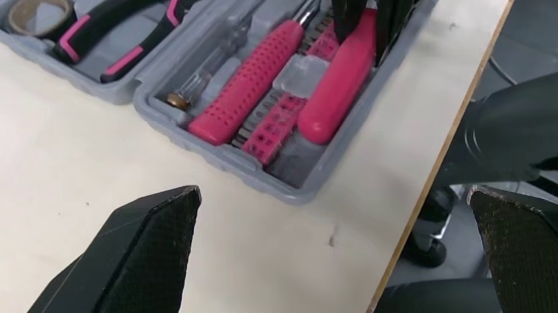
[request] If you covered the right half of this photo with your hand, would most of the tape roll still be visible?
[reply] yes
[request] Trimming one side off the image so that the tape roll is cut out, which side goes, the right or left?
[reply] left
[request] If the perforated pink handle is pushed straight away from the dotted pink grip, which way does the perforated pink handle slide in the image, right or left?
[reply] right
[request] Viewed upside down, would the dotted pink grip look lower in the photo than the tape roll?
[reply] no
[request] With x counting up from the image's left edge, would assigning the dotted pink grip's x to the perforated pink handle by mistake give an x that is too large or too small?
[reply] too small
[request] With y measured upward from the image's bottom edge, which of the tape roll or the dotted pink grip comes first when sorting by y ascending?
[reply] the dotted pink grip
